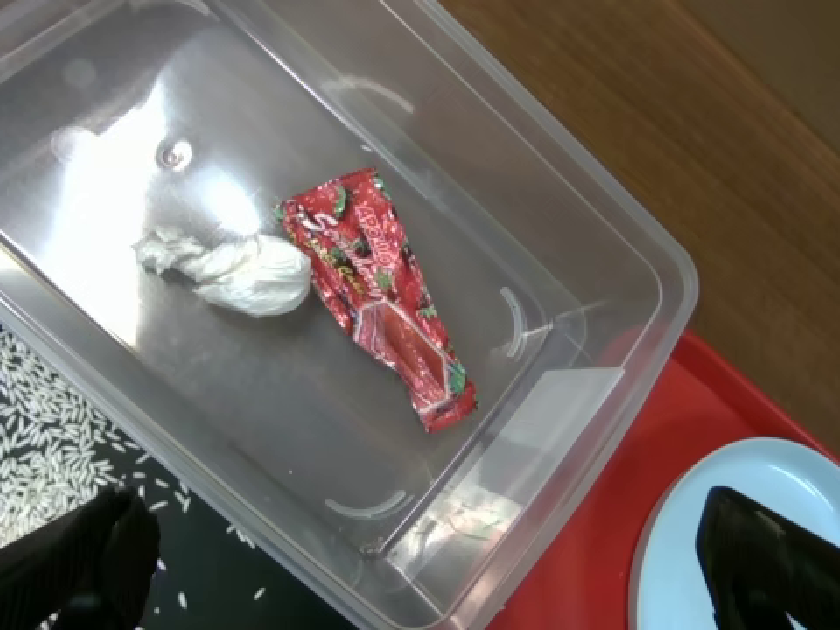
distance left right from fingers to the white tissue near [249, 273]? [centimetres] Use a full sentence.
The lateral move that lines the hand up with the white tissue near [249, 273] is 7.7 cm to the left.
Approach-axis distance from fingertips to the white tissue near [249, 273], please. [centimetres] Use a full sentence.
For the fingertips to be even with the white tissue near [249, 273], the arm must advance 15.7 cm.
